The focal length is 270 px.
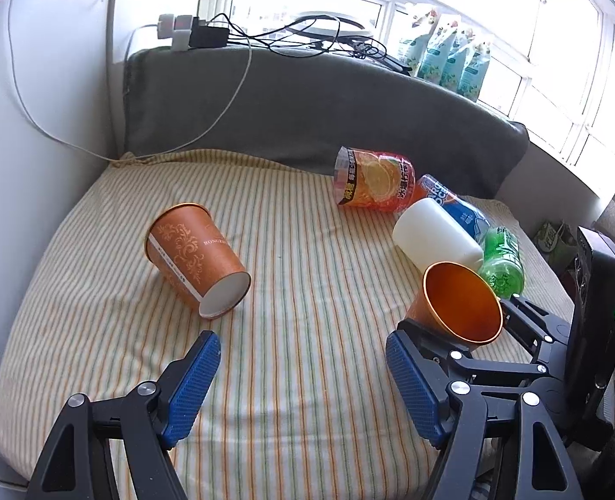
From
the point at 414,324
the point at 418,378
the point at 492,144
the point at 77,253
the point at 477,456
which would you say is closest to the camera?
the point at 477,456

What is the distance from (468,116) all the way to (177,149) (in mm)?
571

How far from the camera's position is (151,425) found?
0.053 metres

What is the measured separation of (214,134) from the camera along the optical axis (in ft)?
1.384

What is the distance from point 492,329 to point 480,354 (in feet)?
0.335

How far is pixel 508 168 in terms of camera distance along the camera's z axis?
0.499 m

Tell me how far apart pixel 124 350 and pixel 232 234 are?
0.174 m

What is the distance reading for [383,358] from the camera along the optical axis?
21.7cm

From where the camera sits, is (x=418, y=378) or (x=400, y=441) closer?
(x=418, y=378)

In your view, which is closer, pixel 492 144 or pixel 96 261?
pixel 96 261

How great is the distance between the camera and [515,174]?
51.4 centimetres

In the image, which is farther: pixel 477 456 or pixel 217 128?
pixel 217 128

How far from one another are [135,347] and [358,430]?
0.192 metres

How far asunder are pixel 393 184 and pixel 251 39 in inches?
14.29

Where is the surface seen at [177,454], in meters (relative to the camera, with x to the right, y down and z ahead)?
(-0.091, 0.142, 0.131)

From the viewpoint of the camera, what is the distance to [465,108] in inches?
16.32

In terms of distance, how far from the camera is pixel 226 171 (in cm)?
39.4

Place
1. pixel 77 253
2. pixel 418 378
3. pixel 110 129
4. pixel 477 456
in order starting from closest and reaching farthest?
pixel 477 456
pixel 418 378
pixel 77 253
pixel 110 129

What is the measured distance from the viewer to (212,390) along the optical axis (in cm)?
17.3

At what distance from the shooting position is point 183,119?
0.397 m

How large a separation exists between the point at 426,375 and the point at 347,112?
0.445 meters

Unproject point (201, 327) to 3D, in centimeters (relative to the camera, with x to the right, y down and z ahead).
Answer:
(-9.0, 6.5, 21.0)

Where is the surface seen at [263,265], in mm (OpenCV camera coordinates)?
(-45, 16, 276)
